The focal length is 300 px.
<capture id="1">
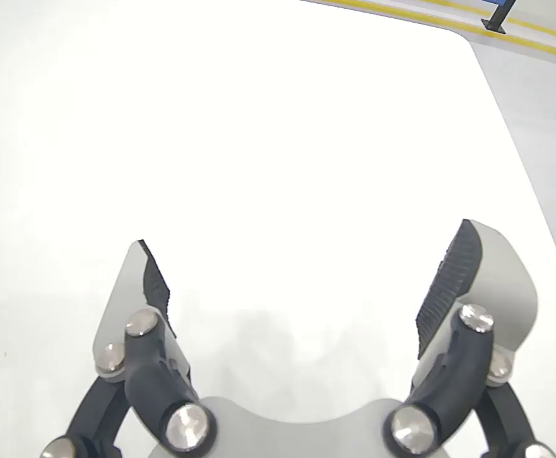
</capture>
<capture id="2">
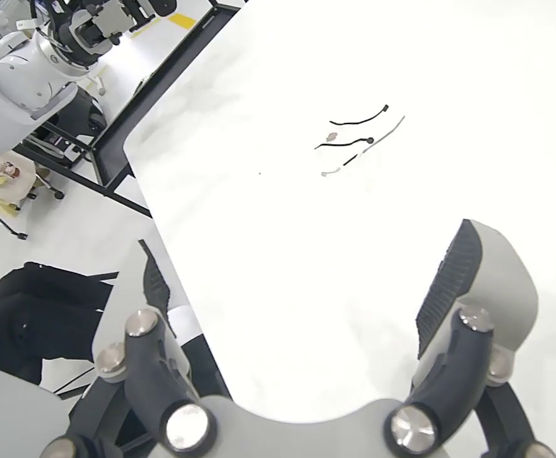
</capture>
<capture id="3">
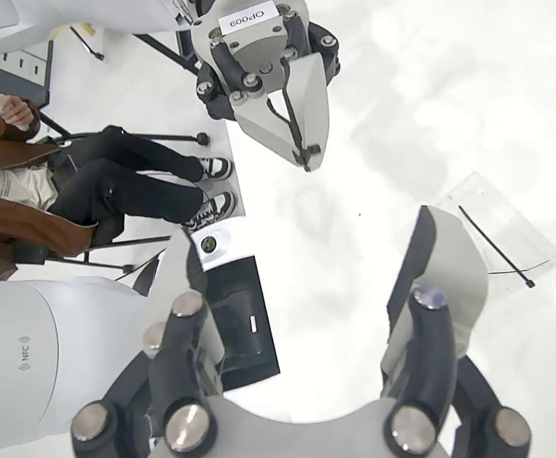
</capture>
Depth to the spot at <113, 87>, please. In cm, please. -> 188.5 centimetres
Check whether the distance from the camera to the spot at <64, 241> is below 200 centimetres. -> yep
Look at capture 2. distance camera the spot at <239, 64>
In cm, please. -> 48.7 centimetres
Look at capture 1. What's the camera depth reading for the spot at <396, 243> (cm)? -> 21.9 centimetres
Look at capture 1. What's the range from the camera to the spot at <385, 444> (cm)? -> 5.9 centimetres
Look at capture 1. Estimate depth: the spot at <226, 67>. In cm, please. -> 31.1 centimetres
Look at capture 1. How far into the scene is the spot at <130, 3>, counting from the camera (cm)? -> 36.2 centimetres
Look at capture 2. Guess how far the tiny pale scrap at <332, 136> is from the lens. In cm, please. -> 32.5 centimetres
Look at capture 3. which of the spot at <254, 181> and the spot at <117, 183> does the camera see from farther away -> the spot at <117, 183>
